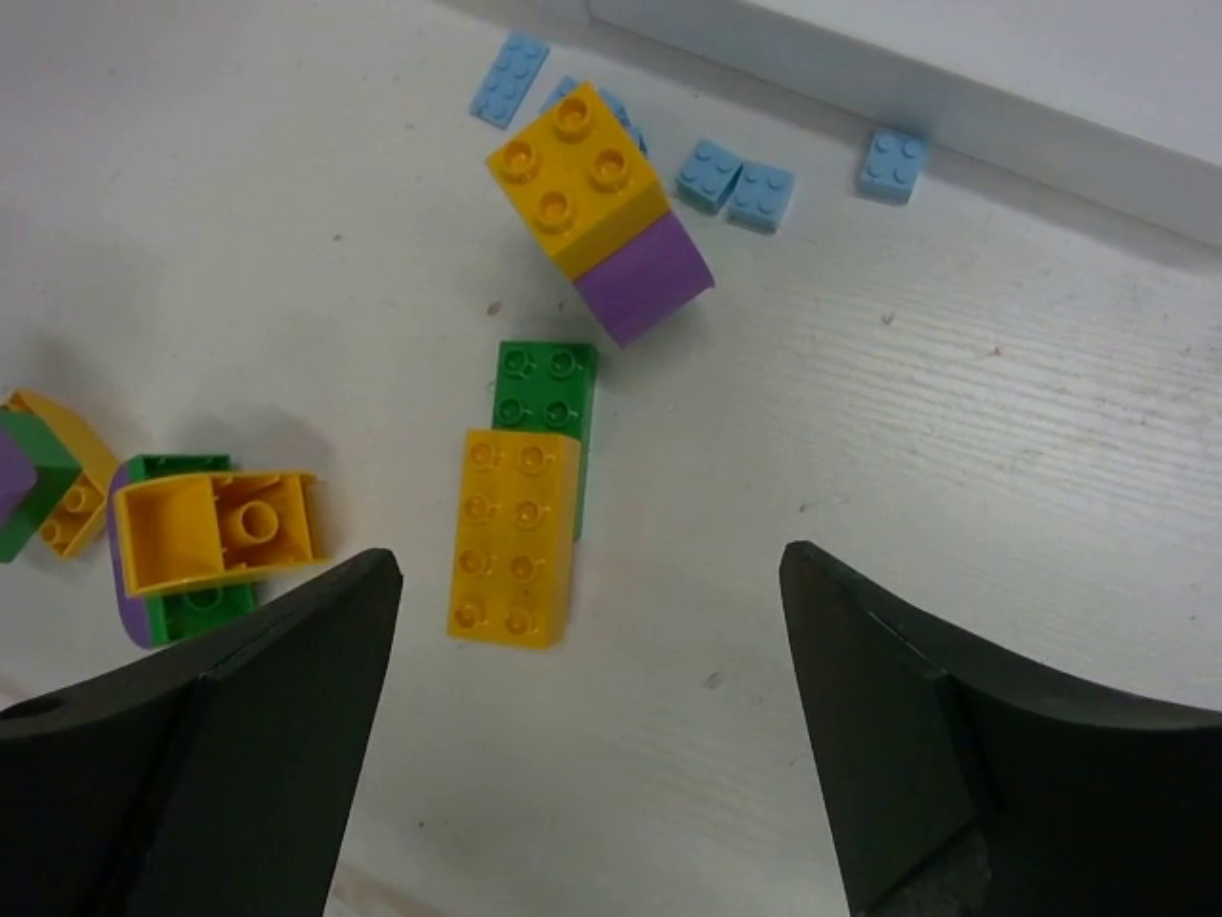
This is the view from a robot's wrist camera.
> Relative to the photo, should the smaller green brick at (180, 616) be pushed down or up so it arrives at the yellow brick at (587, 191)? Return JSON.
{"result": "up"}
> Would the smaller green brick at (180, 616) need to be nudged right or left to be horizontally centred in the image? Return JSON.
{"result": "right"}
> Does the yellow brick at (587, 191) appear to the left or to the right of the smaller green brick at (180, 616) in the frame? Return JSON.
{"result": "right"}
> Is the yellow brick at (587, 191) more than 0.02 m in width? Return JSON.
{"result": true}
